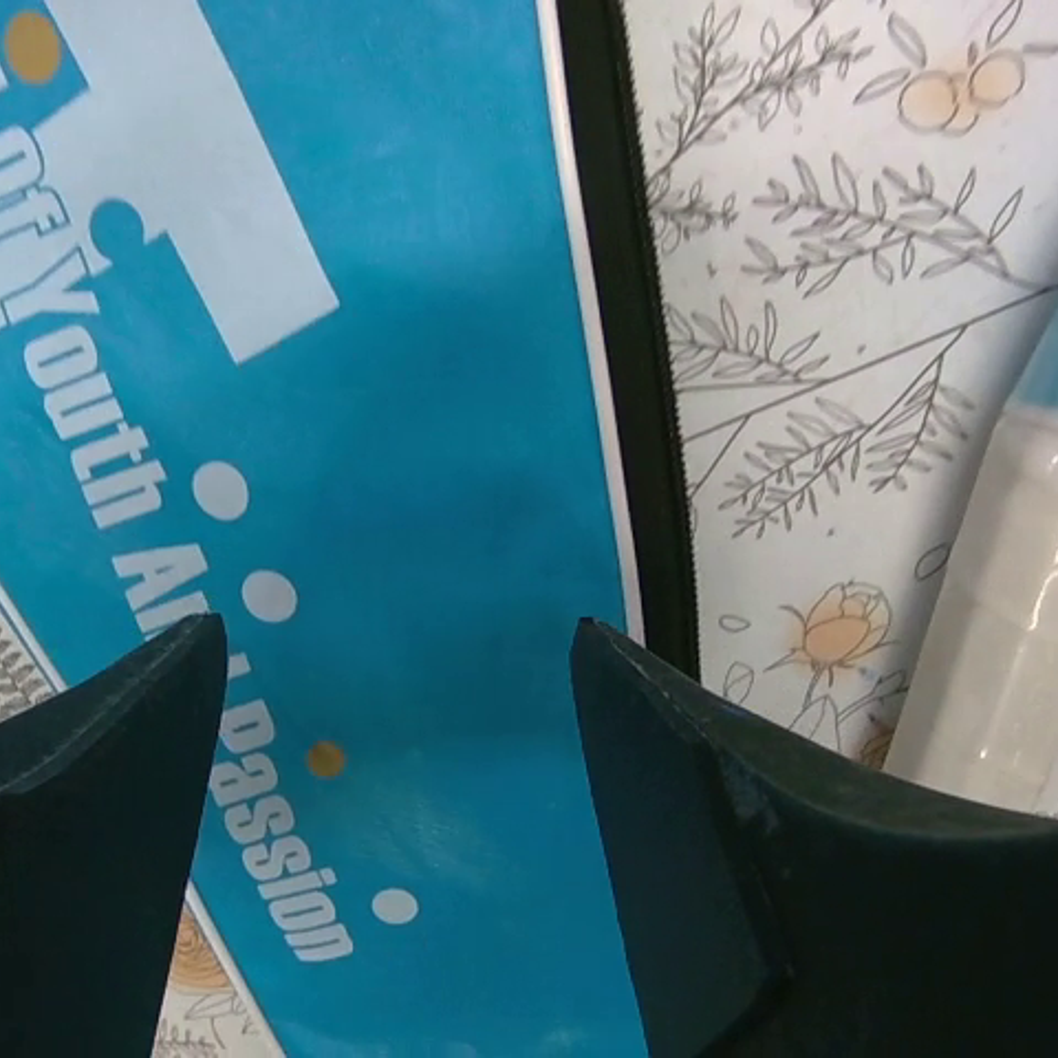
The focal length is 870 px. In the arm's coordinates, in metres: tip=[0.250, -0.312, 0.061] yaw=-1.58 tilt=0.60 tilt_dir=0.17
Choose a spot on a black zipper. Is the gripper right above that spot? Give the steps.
Black zipper: pixel (651, 424)
Where the gripper would land: (413, 597)
Offset right in the picture ≈ 0.044 m
Offset up in the picture ≈ 0.035 m
Picture right, in the arm's axes = (cos(yaw), sin(yaw)) = (cos(-1.58), sin(-1.58)) = (-0.009, -1.000)
Picture up, in the arm's axes = (-sin(yaw), cos(yaw)) = (1.000, -0.009)
Move = offset right × picture right + offset up × picture up = 0.044 × (-0.009, -1.000) + 0.035 × (1.000, -0.009) = (0.035, -0.044) m
Goal = tip + move = (0.250, -0.312) + (0.035, -0.044) = (0.285, -0.356) m
Length of the move = √(0.035² + (-0.044)²) = 0.056 m
Lined up (within 0.02 m)? 0.056 ≥ 0.02, so no
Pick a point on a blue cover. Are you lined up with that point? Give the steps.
Blue cover: pixel (199, 285)
Where the gripper would land: (413, 597)
Offset right in the picture ≈ -0.041 m
Offset up in the picture ≈ 0.059 m
Picture right, in the arm's axes = (cos(yaw), sin(yaw)) = (cos(-1.58), sin(-1.58)) = (-0.009, -1.000)
Picture up, in the arm's axes = (-sin(yaw), cos(yaw)) = (1.000, -0.009)
Move = offset right × picture right + offset up × picture up = -0.041 × (-0.009, -1.000) + 0.059 × (1.000, -0.009) = (0.059, 0.040) m
Goal = tip + move = (0.250, -0.312) + (0.059, 0.040) = (0.309, -0.272) m
Length of the move = √(0.059² + 0.040²) = 0.071 m
Lined up (within 0.02 m)? 0.071 ≥ 0.02, so no
